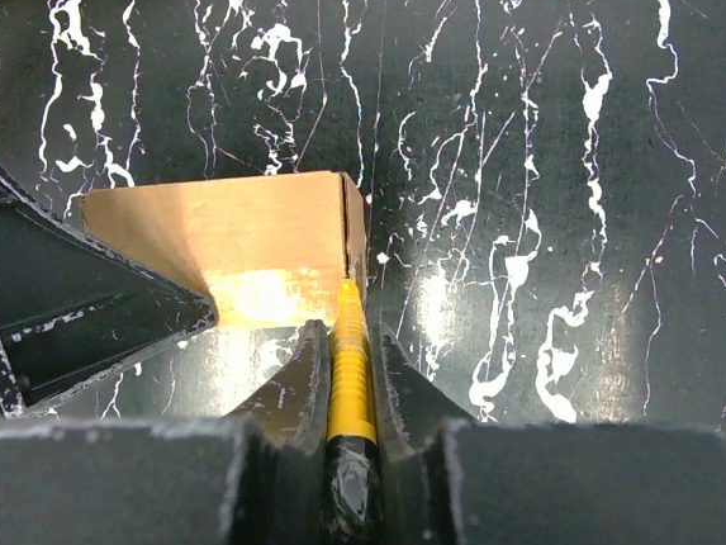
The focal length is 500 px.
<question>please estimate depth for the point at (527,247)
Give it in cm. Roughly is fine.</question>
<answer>29 cm</answer>
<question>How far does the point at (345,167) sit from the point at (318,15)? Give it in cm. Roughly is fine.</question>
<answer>9 cm</answer>
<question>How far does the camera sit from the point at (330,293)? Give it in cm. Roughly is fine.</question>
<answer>20 cm</answer>
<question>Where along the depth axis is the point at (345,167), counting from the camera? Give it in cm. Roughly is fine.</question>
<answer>30 cm</answer>
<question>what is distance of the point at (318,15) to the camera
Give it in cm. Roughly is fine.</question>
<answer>30 cm</answer>
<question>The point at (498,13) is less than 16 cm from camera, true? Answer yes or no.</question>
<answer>no</answer>
